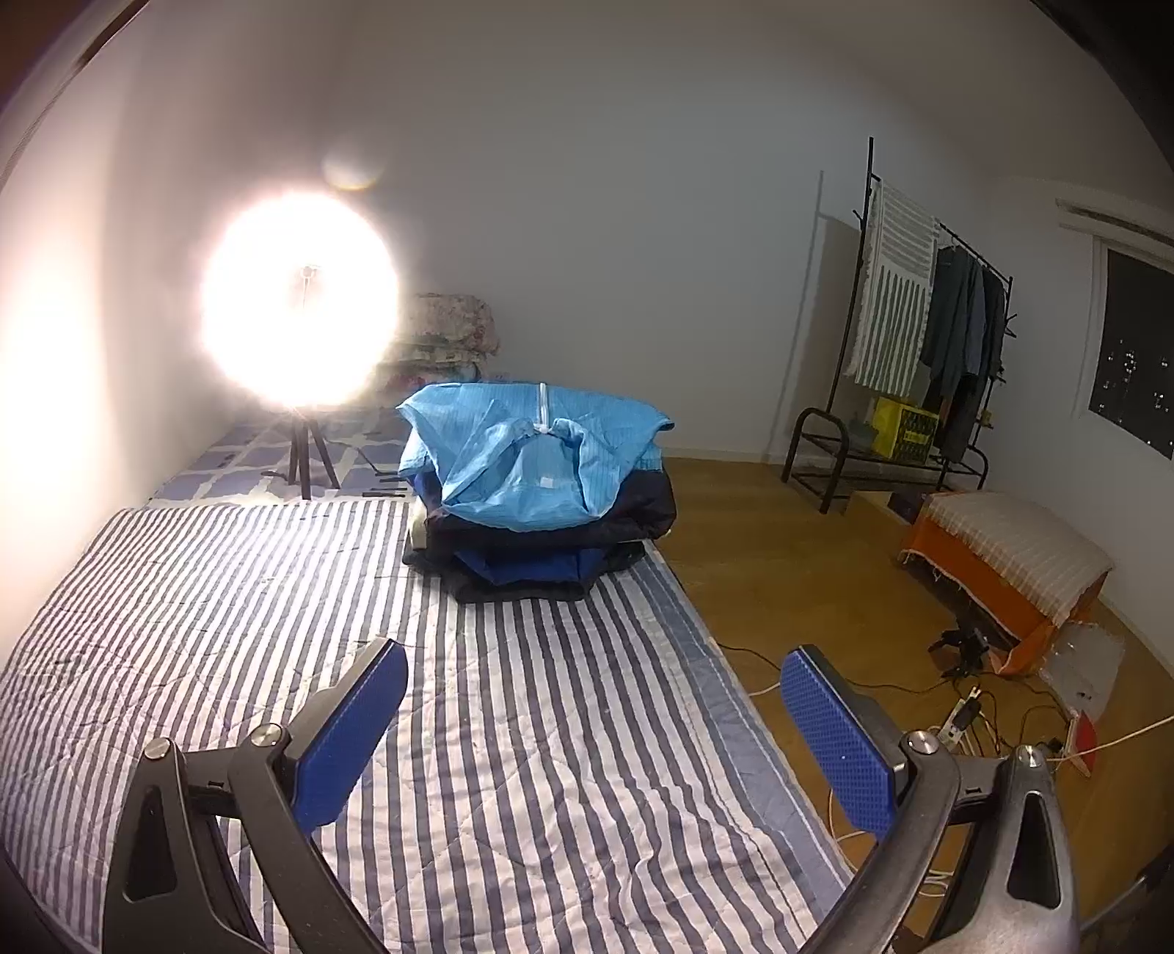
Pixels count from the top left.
Q1. What is the distance between the camera and the blue garment seen at (x=519, y=459)?
(A) 17.8 inches
(B) 28.5 inches
(C) 45.6 inches
A1. (A)

Q2. Looking at this photo, what's the depth of the clothes rack seen at (x=829, y=494)?
(A) 71.7 inches
(B) 243.2 inches
(C) 38.9 inches
(D) 132.0 inches
A2. (A)

Q3. Length of the blue garment seen at (x=519, y=459)?
(A) 20.5 inches
(B) 7.4 inches
(C) 34.1 inches
(D) 12.3 inches
A3. (D)

